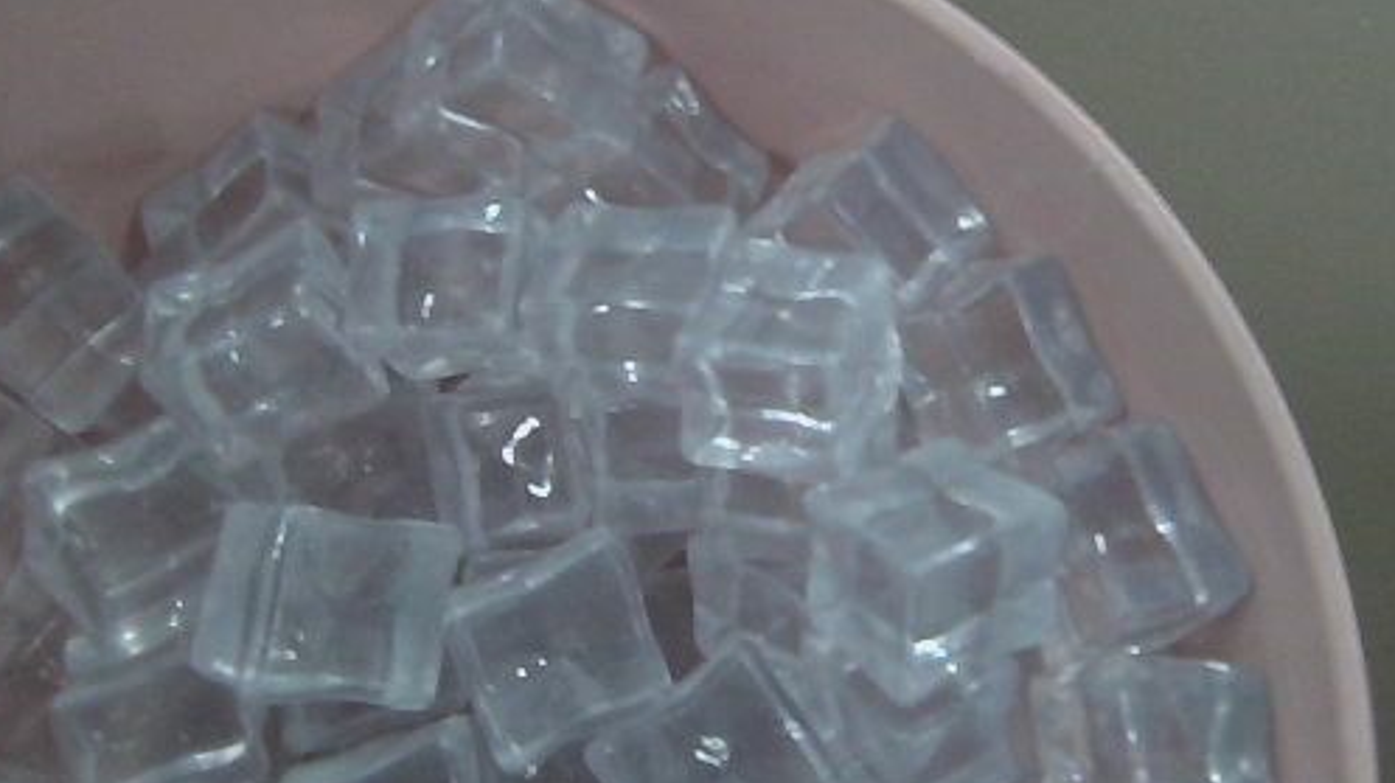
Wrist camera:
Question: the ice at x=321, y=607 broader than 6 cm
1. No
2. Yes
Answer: 1.

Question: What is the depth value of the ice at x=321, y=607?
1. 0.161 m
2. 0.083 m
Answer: 1.

